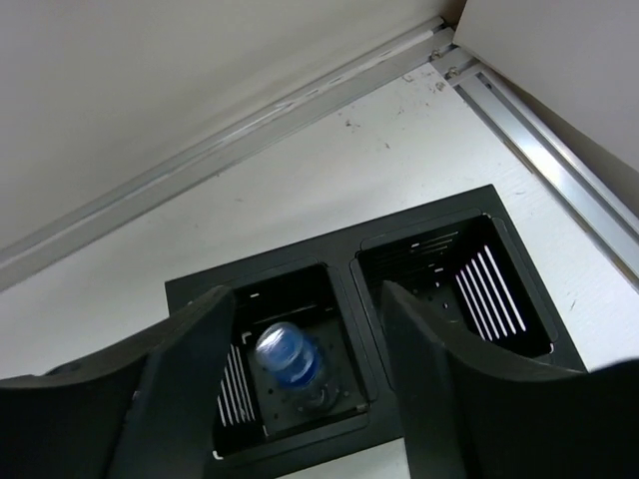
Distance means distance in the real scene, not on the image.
Q1. What is the Euclidean distance between point (245, 425) and point (356, 287)?
A1. 11.2 centimetres

Q2. From the camera, how far is point (93, 285)?
A2. 34.9 centimetres

Q3. Need depth of point (574, 228) from the camera.
A3. 33.9 centimetres

Q4. How far into the scene is point (134, 217), counting from the camera?
A4. 37.4 centimetres

Q5. How far away from the viewer does point (245, 425) sit?
A5. 23.4 centimetres

Q6. How much more depth does point (528, 166) have than point (402, 235)?
A6. 17.2 centimetres

